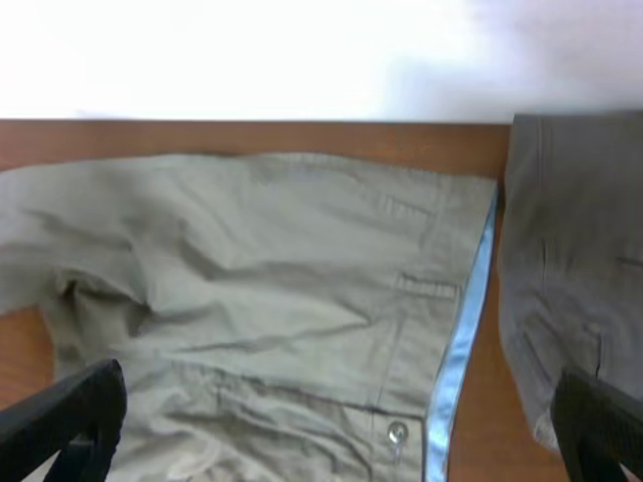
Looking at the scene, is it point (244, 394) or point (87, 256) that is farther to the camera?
point (87, 256)

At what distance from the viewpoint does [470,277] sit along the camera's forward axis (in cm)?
36.1

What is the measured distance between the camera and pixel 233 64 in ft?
1.28

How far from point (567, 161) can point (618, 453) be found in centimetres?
30.1

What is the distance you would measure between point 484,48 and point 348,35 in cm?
10.3

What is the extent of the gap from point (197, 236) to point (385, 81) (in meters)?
0.23

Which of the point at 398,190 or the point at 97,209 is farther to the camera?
the point at 97,209

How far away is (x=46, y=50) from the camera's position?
0.42 metres

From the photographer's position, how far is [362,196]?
0.41 metres

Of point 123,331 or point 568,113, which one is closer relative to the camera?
point 568,113

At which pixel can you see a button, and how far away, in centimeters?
(395,431), 33.7 centimeters

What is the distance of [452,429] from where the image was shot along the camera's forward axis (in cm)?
32.8

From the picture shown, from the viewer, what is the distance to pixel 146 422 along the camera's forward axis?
1.264 ft

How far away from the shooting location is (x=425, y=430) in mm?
331

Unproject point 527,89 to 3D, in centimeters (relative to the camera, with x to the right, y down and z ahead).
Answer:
(17.1, -12.6, 35.2)

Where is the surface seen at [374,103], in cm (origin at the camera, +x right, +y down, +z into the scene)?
(5.0, -13.0, 40.8)

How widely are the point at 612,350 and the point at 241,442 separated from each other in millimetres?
288

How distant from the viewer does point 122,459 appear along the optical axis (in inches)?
14.90
